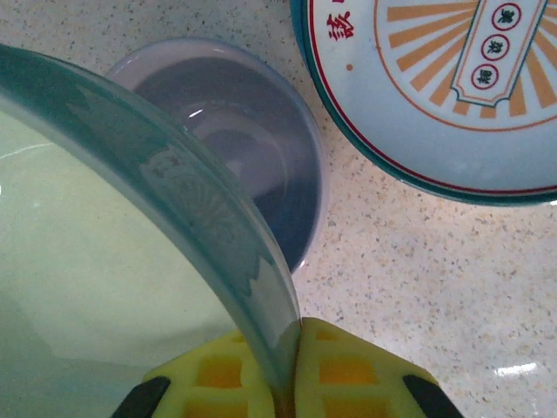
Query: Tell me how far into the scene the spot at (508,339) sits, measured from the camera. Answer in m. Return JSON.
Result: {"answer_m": 0.213}
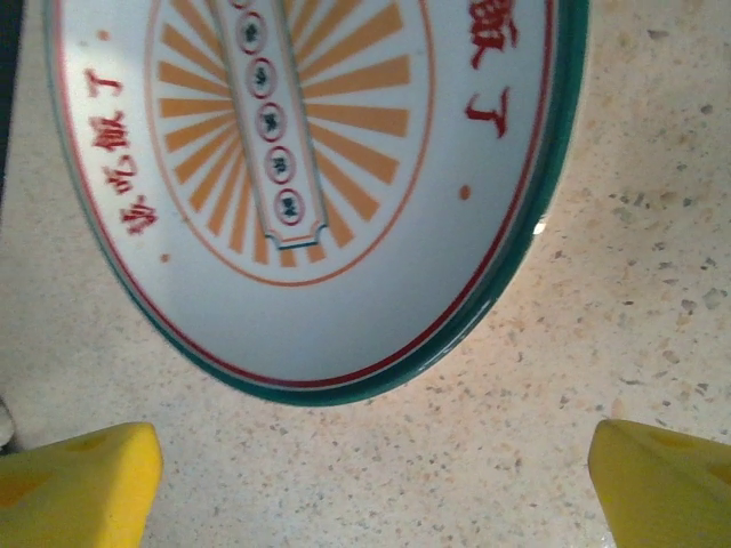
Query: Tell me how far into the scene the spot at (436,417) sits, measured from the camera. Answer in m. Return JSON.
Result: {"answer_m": 0.166}
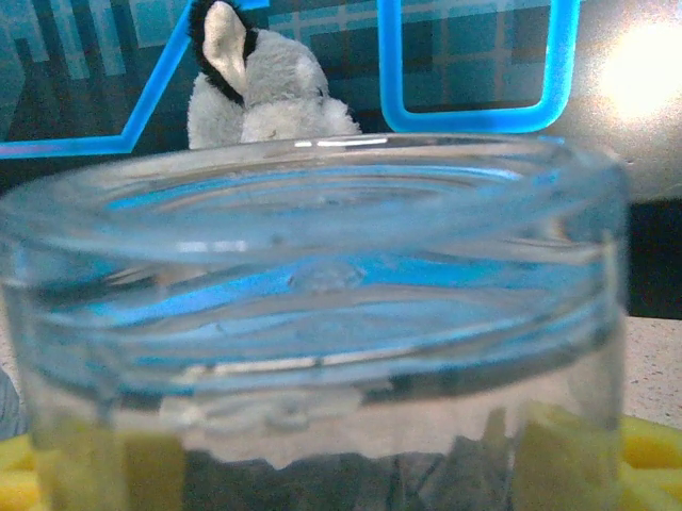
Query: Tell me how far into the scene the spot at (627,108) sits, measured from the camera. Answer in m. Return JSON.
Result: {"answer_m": 0.278}
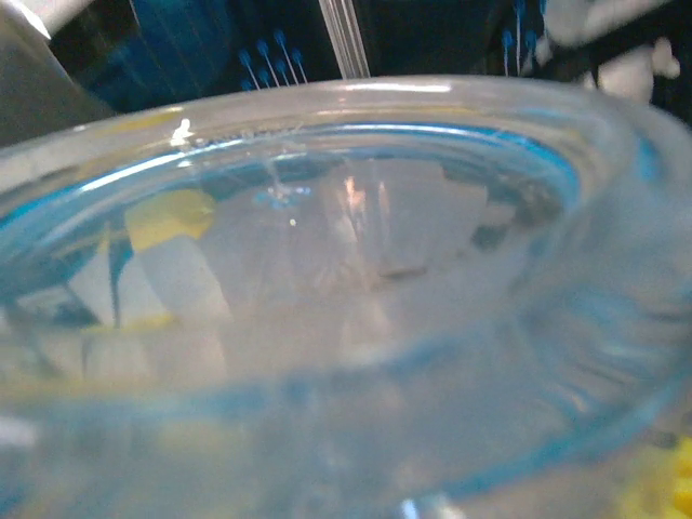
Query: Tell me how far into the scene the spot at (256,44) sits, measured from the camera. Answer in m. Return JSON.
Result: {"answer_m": 0.687}
